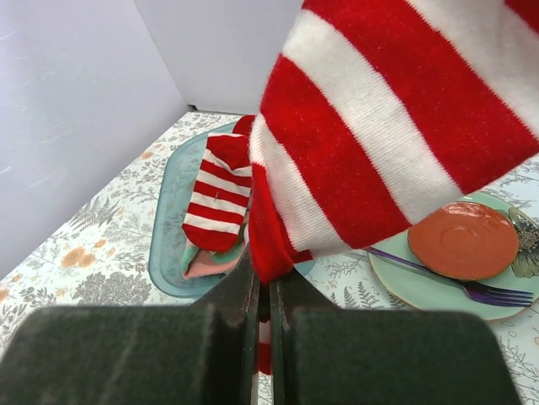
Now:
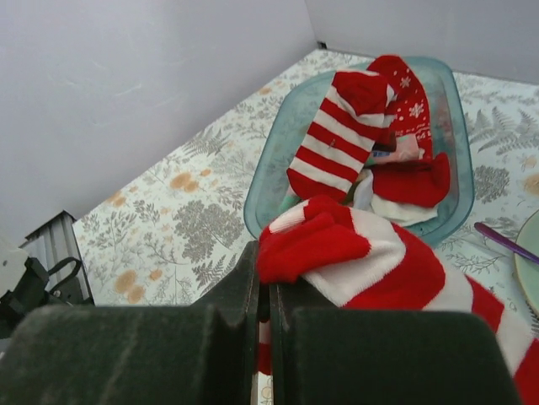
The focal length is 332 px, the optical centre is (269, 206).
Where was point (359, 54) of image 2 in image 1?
[226, 113]
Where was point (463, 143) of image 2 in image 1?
hidden
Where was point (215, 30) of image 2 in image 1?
[85, 106]
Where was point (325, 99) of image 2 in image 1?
[203, 160]
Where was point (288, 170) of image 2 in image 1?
[183, 225]
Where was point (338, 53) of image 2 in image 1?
[209, 114]
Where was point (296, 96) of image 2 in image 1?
[178, 156]
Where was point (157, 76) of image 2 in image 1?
[28, 156]
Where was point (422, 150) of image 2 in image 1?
hidden
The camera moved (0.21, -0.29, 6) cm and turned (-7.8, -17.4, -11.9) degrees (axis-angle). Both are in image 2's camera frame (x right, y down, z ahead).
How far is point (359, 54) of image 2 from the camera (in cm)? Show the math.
Match in image 1: (226, 113)
Lens distortion: small
Without the rotation = (226, 113) rotated by (7.8, 17.4, 11.9) degrees = (354, 63)
Shift in y = 63 - 54 = 9 px, too small to triangulate
Depth by eye ~ 75.2 cm
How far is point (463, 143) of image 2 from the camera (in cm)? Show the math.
Match in image 1: hidden, so can't triangulate
Depth by eye ~ 35.9 cm
